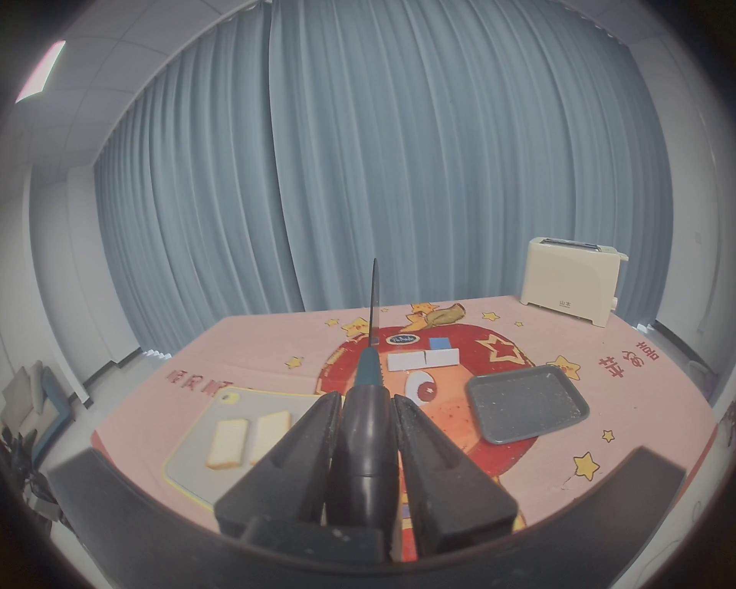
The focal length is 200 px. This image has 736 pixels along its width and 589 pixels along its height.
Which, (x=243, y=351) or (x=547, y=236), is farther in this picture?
(x=547, y=236)

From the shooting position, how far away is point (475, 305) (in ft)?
1.57

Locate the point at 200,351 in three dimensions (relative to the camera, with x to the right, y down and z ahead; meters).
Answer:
(-0.458, 0.158, 0.433)

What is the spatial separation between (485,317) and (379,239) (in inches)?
26.98

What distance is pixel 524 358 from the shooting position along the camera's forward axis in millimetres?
278

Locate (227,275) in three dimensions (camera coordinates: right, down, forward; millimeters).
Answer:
(-970, -130, 1205)

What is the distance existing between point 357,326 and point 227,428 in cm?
33.1

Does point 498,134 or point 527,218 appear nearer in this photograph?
point 498,134

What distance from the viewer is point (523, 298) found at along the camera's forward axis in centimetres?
43.5

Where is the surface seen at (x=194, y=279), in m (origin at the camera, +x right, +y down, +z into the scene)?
(-1.353, -0.114, 1.246)

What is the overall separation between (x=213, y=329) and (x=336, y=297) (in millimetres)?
654

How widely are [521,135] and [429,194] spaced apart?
0.60 meters

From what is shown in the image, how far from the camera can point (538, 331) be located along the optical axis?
32.8 cm

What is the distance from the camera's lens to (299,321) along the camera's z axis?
1.743 feet

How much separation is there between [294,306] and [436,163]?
1.08m

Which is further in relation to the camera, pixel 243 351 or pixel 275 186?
pixel 275 186

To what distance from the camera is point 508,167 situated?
765mm

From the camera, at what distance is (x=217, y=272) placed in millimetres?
1192

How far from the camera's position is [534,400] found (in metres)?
0.20

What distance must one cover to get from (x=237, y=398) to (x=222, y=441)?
3.78 inches

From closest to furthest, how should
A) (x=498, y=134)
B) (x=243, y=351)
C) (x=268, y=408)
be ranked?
(x=268, y=408), (x=243, y=351), (x=498, y=134)

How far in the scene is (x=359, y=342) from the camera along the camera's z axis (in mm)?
410

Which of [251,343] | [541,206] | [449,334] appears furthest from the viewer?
[541,206]
